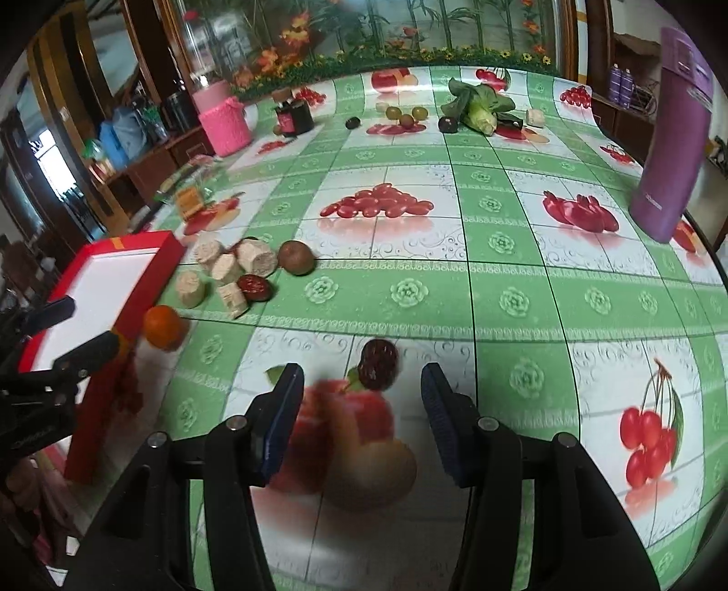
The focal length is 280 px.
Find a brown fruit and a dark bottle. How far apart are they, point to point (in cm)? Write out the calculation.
Brown fruit: at (296, 257), depth ~ 18.3 cm
Dark bottle: at (294, 113), depth ~ 37.3 cm
Offset in the image plane ~ 28.1 cm
Depth offset = 37.3 - 18.3 = 19.0 cm
Total distance = sqrt(offset in the image plane**2 + depth offset**2) = sqrt(28.1**2 + 19.0**2) = 33.9 cm
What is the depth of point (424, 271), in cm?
17.9
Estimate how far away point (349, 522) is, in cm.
9.7
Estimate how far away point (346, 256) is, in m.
0.199
